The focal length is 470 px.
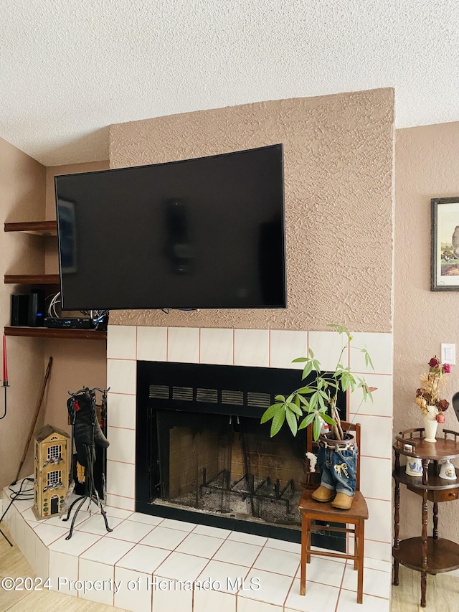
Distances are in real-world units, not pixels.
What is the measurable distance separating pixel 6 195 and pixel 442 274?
2631 mm

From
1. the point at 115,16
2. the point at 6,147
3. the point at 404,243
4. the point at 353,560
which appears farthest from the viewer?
the point at 6,147

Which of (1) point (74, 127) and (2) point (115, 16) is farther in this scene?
(1) point (74, 127)

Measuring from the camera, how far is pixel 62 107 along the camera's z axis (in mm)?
2506

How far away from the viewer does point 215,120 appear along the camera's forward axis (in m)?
2.42

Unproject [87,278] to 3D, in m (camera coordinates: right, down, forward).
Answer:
(-0.70, -0.14, 2.30)

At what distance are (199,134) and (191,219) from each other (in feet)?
2.10

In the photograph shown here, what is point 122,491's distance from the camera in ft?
8.42

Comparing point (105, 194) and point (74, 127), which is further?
point (74, 127)

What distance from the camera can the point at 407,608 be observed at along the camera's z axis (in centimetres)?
211

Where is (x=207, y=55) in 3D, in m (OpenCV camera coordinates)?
(-0.09, -1.06, 1.99)

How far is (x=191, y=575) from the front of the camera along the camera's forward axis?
6.48ft

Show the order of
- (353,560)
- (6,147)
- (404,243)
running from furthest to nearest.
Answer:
(6,147)
(404,243)
(353,560)

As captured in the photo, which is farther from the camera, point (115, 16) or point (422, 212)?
point (422, 212)

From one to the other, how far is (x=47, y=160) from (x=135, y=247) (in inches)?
57.8

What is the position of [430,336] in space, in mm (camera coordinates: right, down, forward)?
(1049, 161, 2449)

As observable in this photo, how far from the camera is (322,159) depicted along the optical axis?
2213 mm

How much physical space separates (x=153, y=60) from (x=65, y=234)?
0.90 m

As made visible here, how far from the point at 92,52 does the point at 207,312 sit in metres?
1.28

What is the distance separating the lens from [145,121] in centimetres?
257

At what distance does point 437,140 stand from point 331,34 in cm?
94

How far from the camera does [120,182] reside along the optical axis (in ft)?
7.19

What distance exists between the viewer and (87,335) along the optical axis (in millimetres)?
2744
